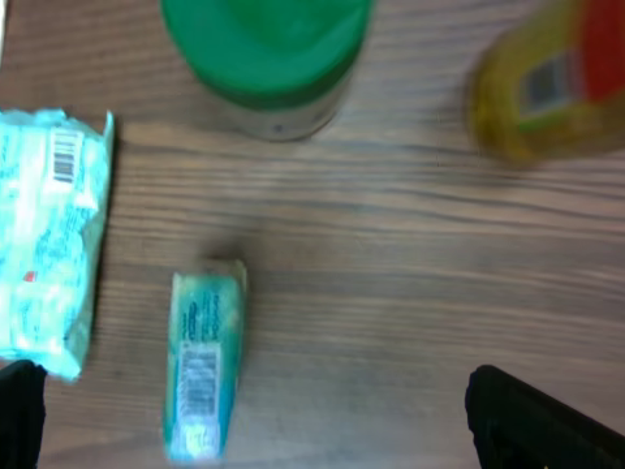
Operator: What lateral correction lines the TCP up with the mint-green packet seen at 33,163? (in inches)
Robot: About 4in to the left, I think.
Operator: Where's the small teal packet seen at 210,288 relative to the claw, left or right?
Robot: Hmm, left.
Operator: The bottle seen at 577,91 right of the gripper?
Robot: yes
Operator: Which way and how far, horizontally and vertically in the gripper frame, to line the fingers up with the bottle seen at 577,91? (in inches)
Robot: Move 4in to the right and 2in up.
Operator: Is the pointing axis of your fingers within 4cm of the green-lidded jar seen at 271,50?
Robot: no
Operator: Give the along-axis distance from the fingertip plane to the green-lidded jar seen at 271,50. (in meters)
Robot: Still 0.07m.
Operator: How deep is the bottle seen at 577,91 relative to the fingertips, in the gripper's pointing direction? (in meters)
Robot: Estimated 0.06m.
